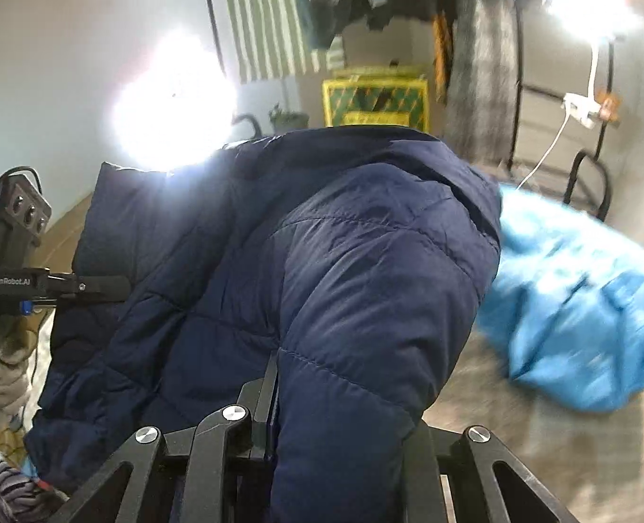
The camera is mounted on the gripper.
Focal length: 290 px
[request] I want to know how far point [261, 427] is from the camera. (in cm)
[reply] 7.0
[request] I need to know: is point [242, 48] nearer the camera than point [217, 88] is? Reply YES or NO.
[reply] NO
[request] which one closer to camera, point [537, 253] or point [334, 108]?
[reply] point [537, 253]
